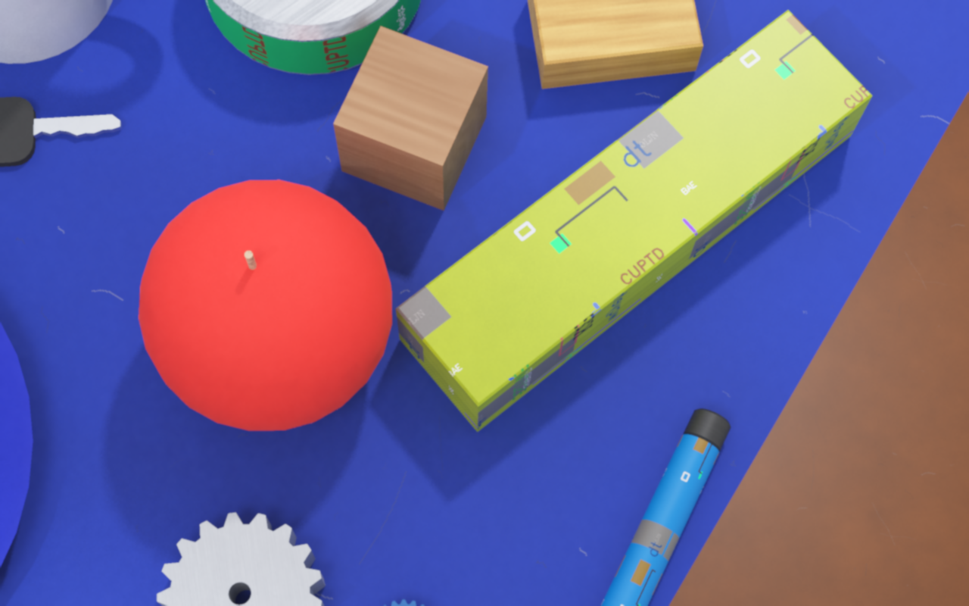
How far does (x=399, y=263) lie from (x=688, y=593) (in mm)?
737

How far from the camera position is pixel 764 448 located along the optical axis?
129.5 centimetres

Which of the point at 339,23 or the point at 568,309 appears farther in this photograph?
the point at 339,23

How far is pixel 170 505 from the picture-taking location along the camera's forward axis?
557 millimetres

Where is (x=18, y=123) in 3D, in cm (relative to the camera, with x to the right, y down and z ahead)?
(-17.2, -6.6, 59.9)

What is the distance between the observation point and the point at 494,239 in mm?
552

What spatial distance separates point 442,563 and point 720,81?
7.66 inches

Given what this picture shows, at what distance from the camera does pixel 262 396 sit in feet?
1.674

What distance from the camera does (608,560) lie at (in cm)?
55.3

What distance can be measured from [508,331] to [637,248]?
0.175ft

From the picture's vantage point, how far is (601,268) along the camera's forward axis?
54.9cm

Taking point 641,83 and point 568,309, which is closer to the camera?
point 568,309

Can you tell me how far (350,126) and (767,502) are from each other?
0.802 metres

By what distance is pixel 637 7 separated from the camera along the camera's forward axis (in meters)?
0.597

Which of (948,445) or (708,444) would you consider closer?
(708,444)

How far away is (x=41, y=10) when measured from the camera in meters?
0.582

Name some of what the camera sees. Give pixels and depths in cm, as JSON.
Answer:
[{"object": "box", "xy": [630, 220], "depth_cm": 55.5}]

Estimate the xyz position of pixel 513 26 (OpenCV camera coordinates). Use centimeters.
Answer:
(1.1, -10.5, 61.8)
